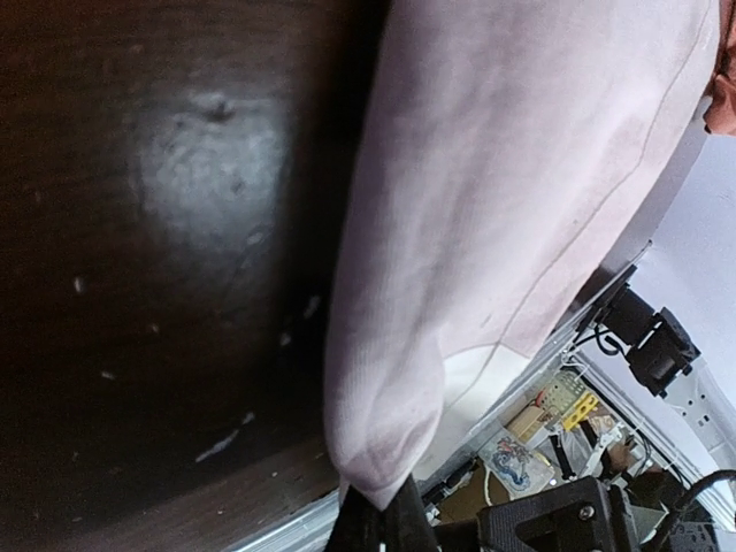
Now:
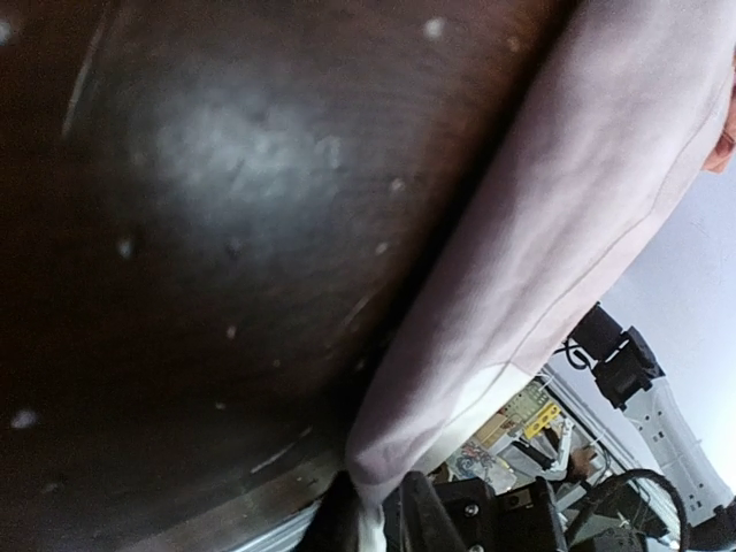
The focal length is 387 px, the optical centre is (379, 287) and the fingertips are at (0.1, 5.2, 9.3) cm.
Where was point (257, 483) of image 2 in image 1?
[213, 476]
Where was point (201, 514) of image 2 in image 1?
[153, 509]
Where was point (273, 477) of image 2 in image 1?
[234, 470]
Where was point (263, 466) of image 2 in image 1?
[209, 455]
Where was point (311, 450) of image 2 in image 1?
[270, 441]
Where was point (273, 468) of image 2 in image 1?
[225, 459]
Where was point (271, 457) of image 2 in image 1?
[215, 445]
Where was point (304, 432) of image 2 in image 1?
[246, 419]
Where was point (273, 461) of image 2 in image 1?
[219, 450]
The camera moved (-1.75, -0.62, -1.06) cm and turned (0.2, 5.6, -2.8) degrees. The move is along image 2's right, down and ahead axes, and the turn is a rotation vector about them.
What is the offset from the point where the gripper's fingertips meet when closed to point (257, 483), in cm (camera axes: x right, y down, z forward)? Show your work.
Match in image 1: (213, 476)
Lens distortion: too large to triangulate
Depth ≈ 8.2 cm
Right of the camera ≈ -2.9 cm
Down from the camera ≈ 4.7 cm
Offset = (right, down, depth) - fingertips = (-2.9, 4.7, 8.2) - (0.1, 5.2, 9.3) = (-3.0, -0.5, -1.1) cm
Is that point where the fingertips would close? maybe
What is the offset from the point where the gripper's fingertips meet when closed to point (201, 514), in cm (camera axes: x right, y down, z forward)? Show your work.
Match in image 1: (153, 509)
Lens distortion: too large to triangulate
Depth ≈ 7.4 cm
Right of the camera ≈ -4.2 cm
Down from the camera ≈ 5.3 cm
Offset = (right, down, depth) - fingertips = (-4.2, 5.3, 7.4) - (0.1, 5.2, 9.3) = (-4.3, 0.1, -1.9) cm
Is that point where the fingertips would close? maybe
